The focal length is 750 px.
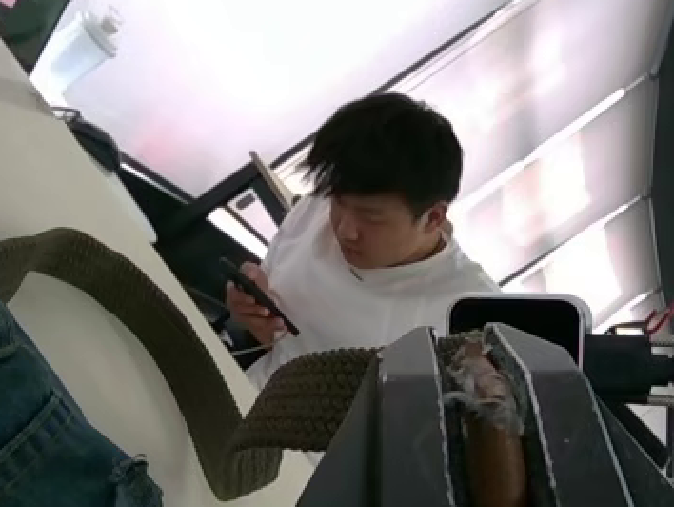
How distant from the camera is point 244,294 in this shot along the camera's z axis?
3.773 feet

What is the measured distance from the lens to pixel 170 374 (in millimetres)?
446

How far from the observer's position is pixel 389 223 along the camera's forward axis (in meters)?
1.124

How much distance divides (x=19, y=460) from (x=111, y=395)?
0.446ft

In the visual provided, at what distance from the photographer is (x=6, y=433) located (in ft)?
0.792

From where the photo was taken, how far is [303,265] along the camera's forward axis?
1.230 metres

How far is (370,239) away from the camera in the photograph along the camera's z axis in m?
1.144

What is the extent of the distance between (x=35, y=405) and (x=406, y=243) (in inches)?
36.02

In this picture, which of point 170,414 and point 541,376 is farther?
point 170,414

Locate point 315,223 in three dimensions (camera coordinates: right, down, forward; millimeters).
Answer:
(-37, -48, 1271)

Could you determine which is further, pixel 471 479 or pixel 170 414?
pixel 170 414

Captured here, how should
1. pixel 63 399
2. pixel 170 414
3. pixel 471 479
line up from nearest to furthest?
pixel 471 479
pixel 63 399
pixel 170 414

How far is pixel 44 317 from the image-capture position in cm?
36.4

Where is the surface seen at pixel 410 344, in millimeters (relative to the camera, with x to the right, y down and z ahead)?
(8, 10, 85)

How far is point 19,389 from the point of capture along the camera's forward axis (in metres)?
0.259

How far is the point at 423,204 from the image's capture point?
1.113 metres

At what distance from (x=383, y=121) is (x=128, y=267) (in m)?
0.703

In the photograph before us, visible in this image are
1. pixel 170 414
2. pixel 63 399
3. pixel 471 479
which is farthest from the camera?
pixel 170 414

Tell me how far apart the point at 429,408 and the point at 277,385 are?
12.1cm

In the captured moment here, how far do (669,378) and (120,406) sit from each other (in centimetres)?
25.9

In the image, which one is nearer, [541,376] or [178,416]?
[541,376]

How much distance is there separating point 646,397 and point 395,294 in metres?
0.956

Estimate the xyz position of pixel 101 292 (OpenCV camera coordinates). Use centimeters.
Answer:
(-13.4, 2.3, 43.7)
